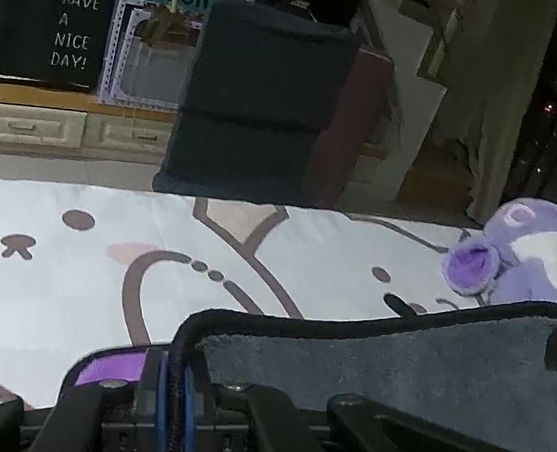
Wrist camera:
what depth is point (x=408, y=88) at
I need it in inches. Maybe 89.6 in.
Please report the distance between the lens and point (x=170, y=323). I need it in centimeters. Roughly 30.1 cm from the viewpoint.
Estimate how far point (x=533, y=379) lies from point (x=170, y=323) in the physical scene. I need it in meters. Around 0.216 m.
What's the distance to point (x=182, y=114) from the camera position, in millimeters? Depth: 1033 mm.
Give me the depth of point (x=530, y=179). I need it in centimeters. Approximately 278.7 cm.
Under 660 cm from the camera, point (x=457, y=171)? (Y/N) Y
